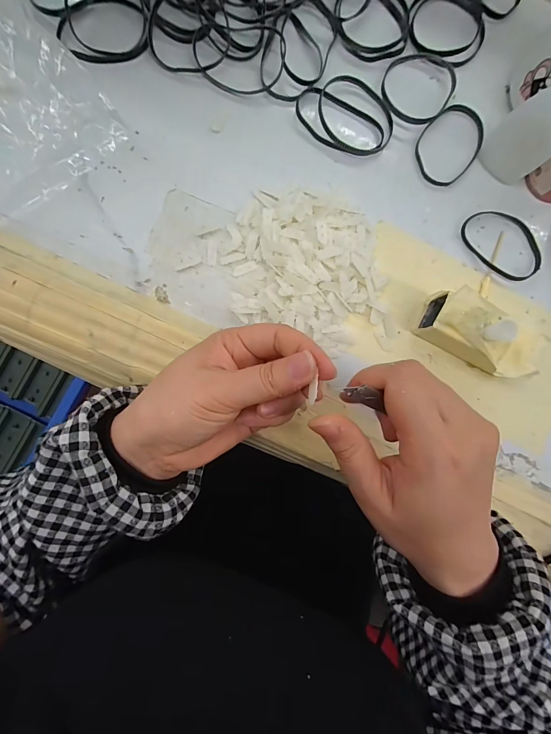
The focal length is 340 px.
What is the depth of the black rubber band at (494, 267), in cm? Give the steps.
Edge pixels: (472, 214), (534, 275)
True size ≈ 7.1 cm
Size in pixels = √((534 − 472)² + (275 − 214)²) = 87 px
Depth = focal length × true size / size in pixels = 340 × 7.1 / 87 = 27.7 cm
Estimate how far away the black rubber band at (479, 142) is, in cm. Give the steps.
Edge pixels: (477, 113), (422, 177)
True size ≈ 6.8 cm
Size in pixels = √((477 − 422)² + (177 − 113)²) = 84 px
Depth = focal length × true size / size in pixels = 340 × 6.8 / 84 = 27.5 cm
